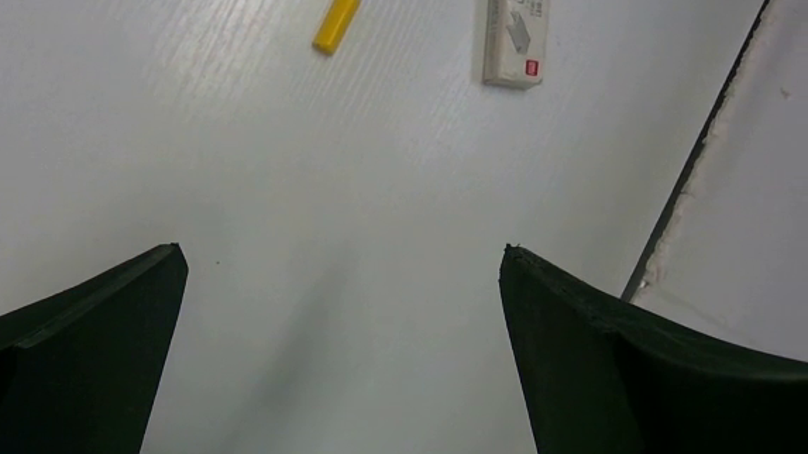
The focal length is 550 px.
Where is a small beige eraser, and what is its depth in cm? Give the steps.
Position in the image: (518, 4)
Edges: (487, 32), (546, 37)
Apparent span = sqrt((546 - 487)^2 + (37 - 32)^2) = 59 px
Actual span: about 3.3 cm
Distance from the camera = focal length * actual span / apparent span = 550 * 3.3 / 59 = 30.8 cm
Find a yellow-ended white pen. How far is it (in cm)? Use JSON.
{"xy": [343, 9], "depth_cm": 27.9}
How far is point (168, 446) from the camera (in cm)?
28.4
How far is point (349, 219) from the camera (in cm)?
30.0
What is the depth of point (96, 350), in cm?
10.3
